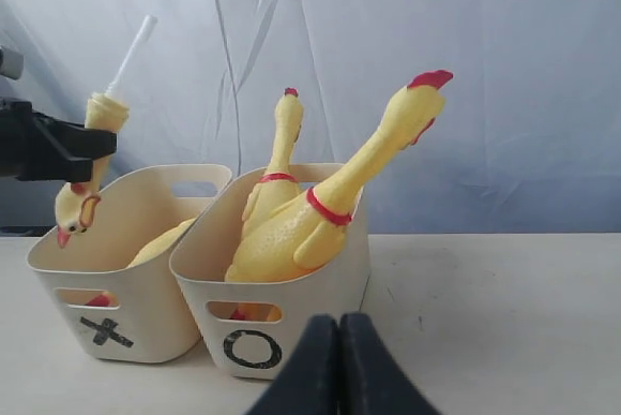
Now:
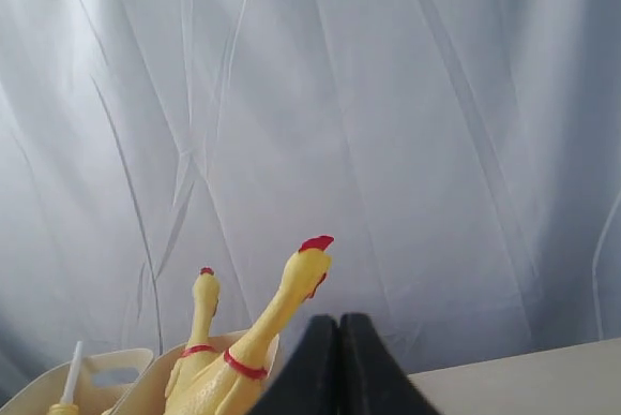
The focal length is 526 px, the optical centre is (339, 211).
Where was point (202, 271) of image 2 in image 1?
[286, 92]
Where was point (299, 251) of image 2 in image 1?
[408, 87]
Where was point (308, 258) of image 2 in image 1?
[419, 98]
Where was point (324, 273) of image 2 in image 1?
[433, 118]
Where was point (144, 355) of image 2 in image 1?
[222, 172]
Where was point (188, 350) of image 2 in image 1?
[268, 176]
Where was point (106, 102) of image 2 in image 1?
out of view
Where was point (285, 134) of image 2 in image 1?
out of view
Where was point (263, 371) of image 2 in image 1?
[348, 217]
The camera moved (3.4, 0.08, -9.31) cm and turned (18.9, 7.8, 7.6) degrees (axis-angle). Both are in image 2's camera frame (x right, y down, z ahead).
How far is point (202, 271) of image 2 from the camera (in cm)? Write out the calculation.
Same point in image 1: (286, 92)
Lens distortion: small
Without the rotation = (286, 92) rotated by (-18.9, -7.8, -7.6) degrees = (209, 280)
Shift in y = 280 - 271 = 9 px, too small to triangulate
Depth: about 82.0 cm
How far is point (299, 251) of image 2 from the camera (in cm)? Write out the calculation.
Same point in image 1: (408, 87)
Lens distortion: small
Without the rotation = (408, 87) rotated by (-18.9, -7.8, -7.6) degrees = (330, 260)
Shift in x = 330 - 299 = 31 px
Pixels from centre = 330 - 339 = -9 px
Depth = (focal length * move right - pixels from centre * move ahead) / shift = (526 * 3.4 - (-9) * (-9.31)) / 31 = (1788.4 - 83.79) / 31 = 1704.61 / 31 = 55.0 cm
